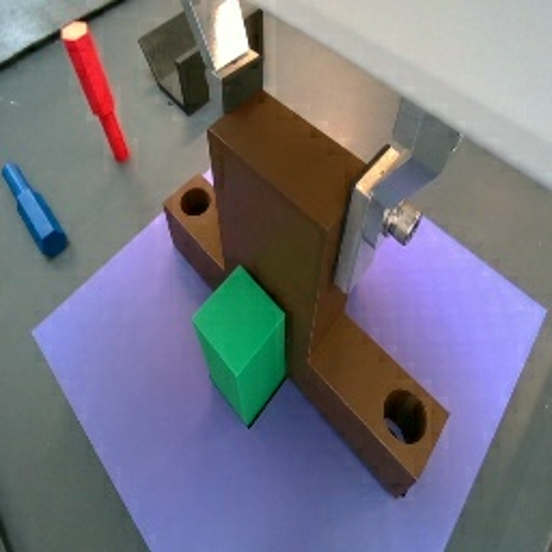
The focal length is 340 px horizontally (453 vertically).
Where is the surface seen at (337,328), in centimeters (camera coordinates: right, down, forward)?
(3.7, 2.0, 18.3)

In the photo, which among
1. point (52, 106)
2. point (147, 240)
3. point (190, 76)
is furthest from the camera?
point (52, 106)

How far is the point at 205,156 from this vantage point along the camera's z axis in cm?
35.3

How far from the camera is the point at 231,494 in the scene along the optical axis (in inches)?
6.65

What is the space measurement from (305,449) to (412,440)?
0.056 metres

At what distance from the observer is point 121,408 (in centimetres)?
18.8

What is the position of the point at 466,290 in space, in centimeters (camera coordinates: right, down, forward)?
(12.7, 0.6, 21.6)

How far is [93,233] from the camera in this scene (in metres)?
0.313

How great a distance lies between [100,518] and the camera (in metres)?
0.214

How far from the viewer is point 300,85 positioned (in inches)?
15.75

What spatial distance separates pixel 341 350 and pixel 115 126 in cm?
28.1

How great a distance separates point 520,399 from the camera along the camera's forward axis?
23.9 centimetres

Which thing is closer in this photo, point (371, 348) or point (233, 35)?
point (233, 35)

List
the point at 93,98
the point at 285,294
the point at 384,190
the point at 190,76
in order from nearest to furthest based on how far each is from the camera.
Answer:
the point at 384,190, the point at 285,294, the point at 93,98, the point at 190,76

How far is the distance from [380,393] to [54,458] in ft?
0.716

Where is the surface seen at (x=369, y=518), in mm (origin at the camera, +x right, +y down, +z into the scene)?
(49, 88, 163)

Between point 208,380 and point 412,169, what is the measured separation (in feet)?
0.464

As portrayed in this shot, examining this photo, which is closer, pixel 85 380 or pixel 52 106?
pixel 85 380

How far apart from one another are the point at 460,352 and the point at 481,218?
15.6cm

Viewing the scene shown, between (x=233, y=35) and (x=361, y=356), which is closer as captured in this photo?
(x=233, y=35)

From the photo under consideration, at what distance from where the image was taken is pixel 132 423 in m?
0.184

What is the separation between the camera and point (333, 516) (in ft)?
0.539

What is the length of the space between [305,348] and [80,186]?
286 mm
